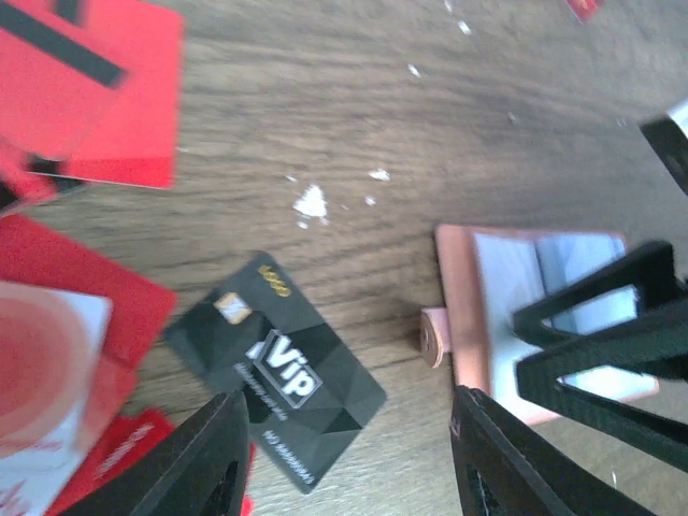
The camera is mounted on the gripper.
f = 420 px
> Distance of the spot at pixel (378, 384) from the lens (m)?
about 0.188 m
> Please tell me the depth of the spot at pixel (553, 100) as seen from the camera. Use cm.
about 29.5 cm
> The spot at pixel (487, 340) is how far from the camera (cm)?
about 21.6 cm
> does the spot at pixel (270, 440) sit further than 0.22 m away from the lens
no
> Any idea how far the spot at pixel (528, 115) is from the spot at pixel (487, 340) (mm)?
about 160 mm
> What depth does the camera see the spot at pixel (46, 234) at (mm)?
about 146 mm
